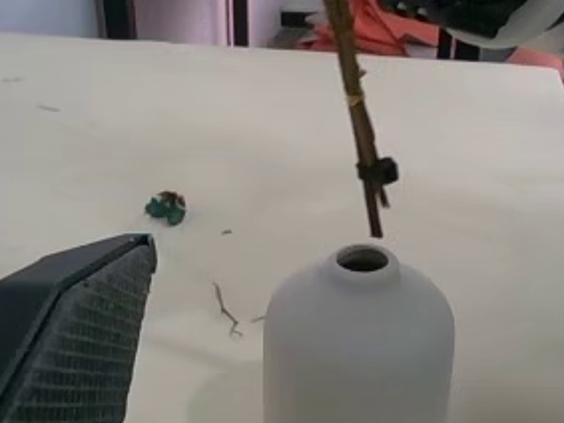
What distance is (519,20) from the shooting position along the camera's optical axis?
0.932ft

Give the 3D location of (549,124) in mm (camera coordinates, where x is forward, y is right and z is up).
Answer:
(672, 236, 76)

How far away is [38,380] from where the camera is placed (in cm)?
7.0

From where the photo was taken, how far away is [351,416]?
27.2 centimetres

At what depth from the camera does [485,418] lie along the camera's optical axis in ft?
1.12

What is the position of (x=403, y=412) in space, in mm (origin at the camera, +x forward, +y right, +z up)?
(271, 43, -70)

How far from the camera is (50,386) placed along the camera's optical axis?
73 mm

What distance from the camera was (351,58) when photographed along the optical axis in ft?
0.88

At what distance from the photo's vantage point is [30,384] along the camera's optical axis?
0.227ft

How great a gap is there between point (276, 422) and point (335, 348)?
45 mm

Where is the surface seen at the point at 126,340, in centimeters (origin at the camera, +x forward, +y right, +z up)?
(9.6, -1.8, -1.5)

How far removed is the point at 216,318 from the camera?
1.345 ft

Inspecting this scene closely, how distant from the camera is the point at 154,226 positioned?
1.644 feet
